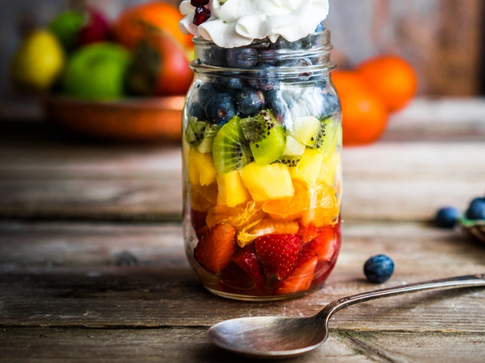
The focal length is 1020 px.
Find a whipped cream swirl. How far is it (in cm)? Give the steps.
Position in the image: (258, 10)
Edges: (179, 23), (326, 1)
Size in pixels = sqrt((326 - 179)^2 + (23 - 1)^2) = 149 px
Actual size: about 7.1 cm
Distance = focal length * actual size / size in pixels = 1020 * 7.1 / 149 = 48.6 cm
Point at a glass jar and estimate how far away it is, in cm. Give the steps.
Position in the image: (263, 168)
Edges: (258, 299), (265, 41)
Size in pixels = sqrt((265 - 258)^2 + (299 - 41)^2) = 258 px
Actual size: about 12.5 cm
Distance = focal length * actual size / size in pixels = 1020 * 12.5 / 258 = 49.4 cm
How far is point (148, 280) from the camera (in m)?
0.53
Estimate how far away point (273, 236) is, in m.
0.49
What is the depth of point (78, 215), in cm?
61.7
